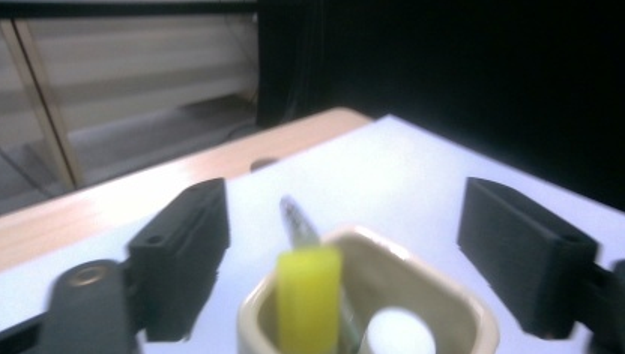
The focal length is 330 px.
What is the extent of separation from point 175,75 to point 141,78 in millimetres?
143

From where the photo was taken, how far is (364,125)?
570mm

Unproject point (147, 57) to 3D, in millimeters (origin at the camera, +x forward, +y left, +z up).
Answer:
(1295, 657, 477)

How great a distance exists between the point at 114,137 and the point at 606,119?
1837 mm

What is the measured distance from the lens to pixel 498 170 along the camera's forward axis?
0.445 m

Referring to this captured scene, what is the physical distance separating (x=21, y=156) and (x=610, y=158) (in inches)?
76.13

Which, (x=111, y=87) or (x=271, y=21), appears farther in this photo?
(x=271, y=21)

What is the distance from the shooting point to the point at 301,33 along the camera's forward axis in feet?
4.529

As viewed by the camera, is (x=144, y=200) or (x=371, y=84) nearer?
(x=144, y=200)

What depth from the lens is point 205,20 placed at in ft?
4.623

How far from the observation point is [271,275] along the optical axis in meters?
0.134

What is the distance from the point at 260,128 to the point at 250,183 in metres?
1.448

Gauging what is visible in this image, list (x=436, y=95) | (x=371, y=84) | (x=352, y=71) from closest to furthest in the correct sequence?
(x=436, y=95)
(x=371, y=84)
(x=352, y=71)

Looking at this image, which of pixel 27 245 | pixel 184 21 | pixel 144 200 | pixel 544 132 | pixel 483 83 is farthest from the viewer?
pixel 184 21

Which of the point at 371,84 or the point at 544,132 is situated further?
the point at 371,84

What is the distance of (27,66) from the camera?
3.387 feet

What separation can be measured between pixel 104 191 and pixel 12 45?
1.017 metres

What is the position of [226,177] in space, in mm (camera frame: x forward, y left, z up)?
(401, 106, -1)

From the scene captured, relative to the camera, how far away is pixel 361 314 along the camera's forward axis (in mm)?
182

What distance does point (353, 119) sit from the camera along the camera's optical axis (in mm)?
586

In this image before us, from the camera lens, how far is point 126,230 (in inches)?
11.12

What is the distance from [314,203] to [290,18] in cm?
123.7

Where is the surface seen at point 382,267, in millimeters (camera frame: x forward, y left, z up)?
(158, -34, -44)
